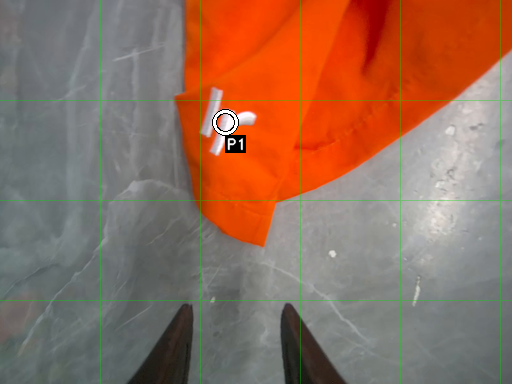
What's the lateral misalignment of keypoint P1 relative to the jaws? 0.5 cm left
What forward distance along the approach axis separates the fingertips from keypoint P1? Around 6.0 cm
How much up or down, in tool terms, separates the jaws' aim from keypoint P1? 6.8 cm up
